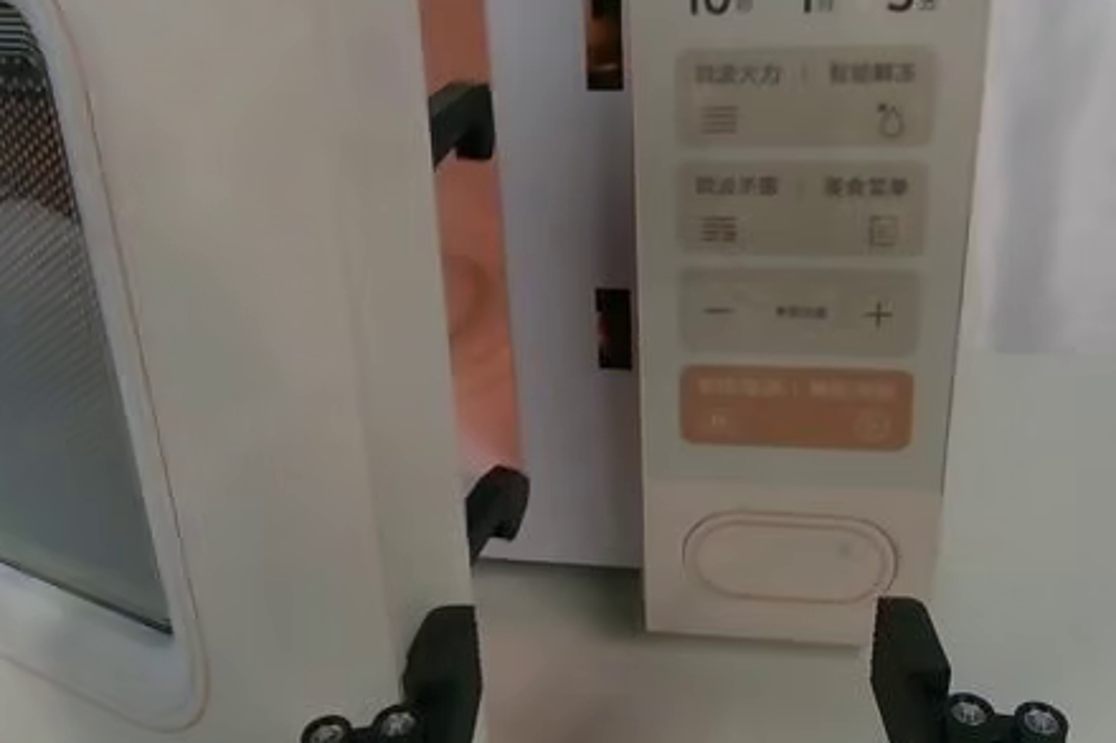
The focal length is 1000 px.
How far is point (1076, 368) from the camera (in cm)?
47.1
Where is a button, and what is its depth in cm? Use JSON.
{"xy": [792, 559], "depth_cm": 27.3}
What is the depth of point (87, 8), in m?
0.151
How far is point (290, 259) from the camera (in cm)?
15.2
